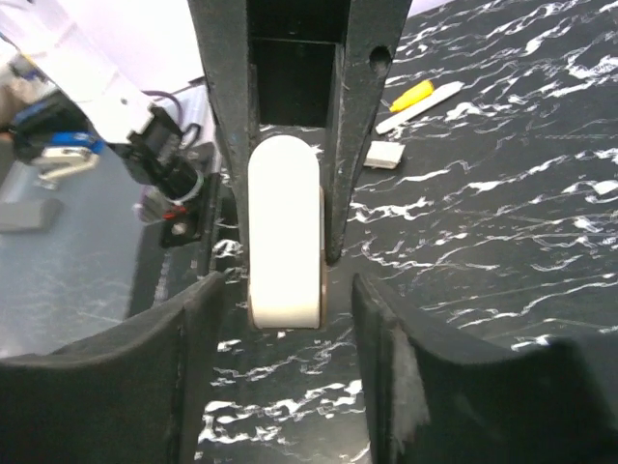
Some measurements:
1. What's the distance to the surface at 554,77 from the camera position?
Roughly 18.1 in from the viewpoint.
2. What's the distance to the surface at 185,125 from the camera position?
Roughly 28.1 in from the viewpoint.
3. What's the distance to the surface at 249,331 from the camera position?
Roughly 16.8 in from the viewpoint.
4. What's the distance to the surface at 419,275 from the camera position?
Roughly 15.4 in from the viewpoint.
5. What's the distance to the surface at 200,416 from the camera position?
Roughly 4.4 in from the viewpoint.
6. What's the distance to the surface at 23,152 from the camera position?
Roughly 29.8 in from the viewpoint.
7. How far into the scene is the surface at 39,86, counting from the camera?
About 37.8 in from the camera.
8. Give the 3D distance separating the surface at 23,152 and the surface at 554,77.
Close to 36.5 in.
